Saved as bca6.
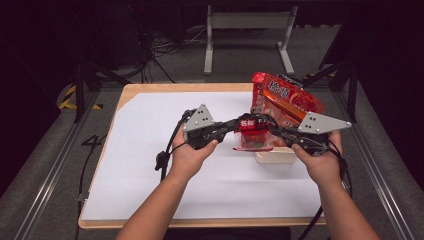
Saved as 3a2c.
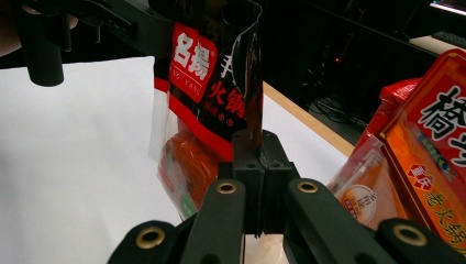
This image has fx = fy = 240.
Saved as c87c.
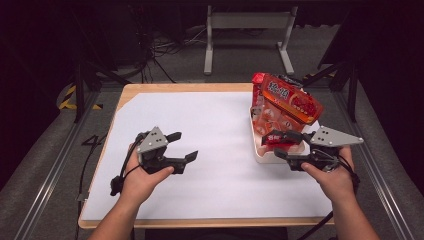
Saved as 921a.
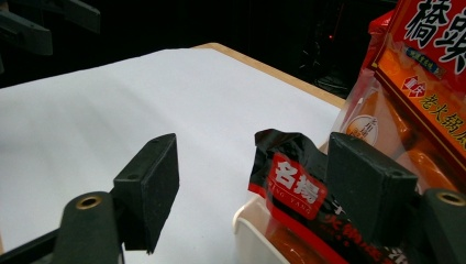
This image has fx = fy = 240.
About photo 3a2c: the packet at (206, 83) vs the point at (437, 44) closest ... packet at (206, 83)
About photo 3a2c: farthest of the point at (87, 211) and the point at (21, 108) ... point at (21, 108)
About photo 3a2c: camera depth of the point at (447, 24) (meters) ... 1.280
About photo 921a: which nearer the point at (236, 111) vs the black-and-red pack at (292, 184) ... black-and-red pack at (292, 184)
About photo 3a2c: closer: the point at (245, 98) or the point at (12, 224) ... point at (245, 98)
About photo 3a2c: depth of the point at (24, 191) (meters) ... 0.274
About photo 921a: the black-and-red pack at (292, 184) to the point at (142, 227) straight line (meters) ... 0.115
